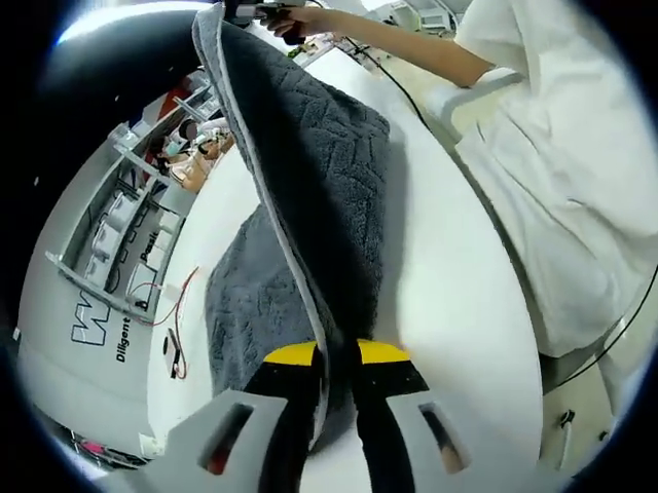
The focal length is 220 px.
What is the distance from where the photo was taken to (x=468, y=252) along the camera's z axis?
113mm

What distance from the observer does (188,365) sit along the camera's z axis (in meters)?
0.289

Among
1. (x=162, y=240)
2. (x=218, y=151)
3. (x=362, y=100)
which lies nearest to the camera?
(x=362, y=100)

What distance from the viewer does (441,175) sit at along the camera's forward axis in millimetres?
147

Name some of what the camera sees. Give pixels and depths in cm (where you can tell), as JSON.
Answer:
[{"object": "red wire", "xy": [177, 319]}, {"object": "grey towel", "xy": [308, 175], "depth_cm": 12.7}, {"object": "white table", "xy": [452, 297], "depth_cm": 10.9}]

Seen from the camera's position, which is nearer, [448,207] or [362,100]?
[448,207]

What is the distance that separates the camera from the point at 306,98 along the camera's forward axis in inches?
5.25

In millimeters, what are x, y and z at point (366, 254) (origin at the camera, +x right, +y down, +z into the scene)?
(20, 5, 130)

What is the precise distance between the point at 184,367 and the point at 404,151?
489 millimetres

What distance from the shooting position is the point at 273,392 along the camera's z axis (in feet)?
0.208

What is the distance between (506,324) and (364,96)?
37.5cm

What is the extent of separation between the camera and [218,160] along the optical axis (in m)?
1.276

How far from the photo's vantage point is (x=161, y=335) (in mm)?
512

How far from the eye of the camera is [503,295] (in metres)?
0.089

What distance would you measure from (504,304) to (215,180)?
1.080 metres

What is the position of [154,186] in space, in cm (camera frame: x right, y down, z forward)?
(-255.4, -85.1, 224.1)

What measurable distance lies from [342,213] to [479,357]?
116 mm

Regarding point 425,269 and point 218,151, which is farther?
point 218,151
